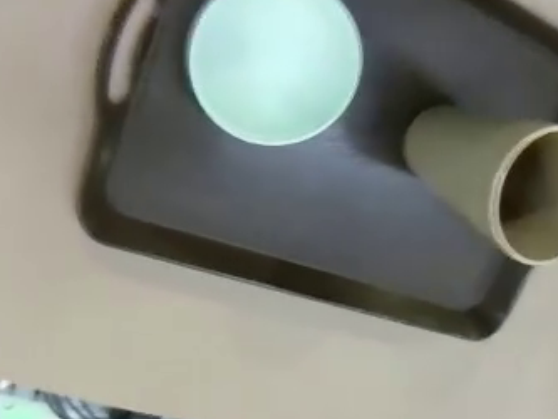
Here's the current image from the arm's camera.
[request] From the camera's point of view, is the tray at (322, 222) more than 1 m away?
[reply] no
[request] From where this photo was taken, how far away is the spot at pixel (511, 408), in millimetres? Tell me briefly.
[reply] From the viewpoint of this photo, the spot at pixel (511, 408) is 608 mm away.
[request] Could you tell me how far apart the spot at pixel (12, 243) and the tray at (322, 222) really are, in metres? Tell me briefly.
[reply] Straight-line distance, the spot at pixel (12, 243) to the tray at (322, 222): 0.251 m.
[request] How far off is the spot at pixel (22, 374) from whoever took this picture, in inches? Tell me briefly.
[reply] The camera sees the spot at pixel (22, 374) at a depth of 19.2 in.
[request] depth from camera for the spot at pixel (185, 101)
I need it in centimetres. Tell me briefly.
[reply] The camera is separated from the spot at pixel (185, 101) by 44.6 cm.
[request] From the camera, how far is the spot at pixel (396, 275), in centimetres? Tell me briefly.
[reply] Measured from the camera, the spot at pixel (396, 275) is 52.4 cm away.
